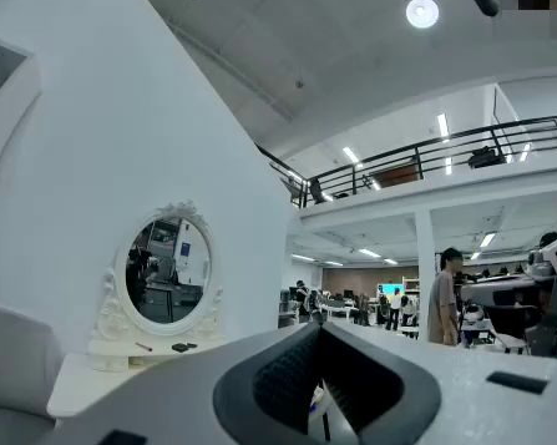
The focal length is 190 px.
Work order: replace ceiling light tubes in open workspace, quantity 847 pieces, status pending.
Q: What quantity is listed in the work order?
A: 847 pieces
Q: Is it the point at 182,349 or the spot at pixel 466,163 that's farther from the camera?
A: the spot at pixel 466,163
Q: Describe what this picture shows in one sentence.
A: A wide view of a bright, white-walled workspace with a vanity and an ornate mirror on the left, people and desks in the background, and an upper level with a black railing.
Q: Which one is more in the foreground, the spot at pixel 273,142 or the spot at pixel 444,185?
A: the spot at pixel 444,185
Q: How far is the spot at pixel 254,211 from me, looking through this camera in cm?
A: 141 centimeters
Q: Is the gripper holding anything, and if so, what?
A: Nothing that can be seen
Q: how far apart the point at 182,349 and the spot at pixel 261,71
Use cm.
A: 546 centimeters
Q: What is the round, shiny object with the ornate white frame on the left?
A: A mirror
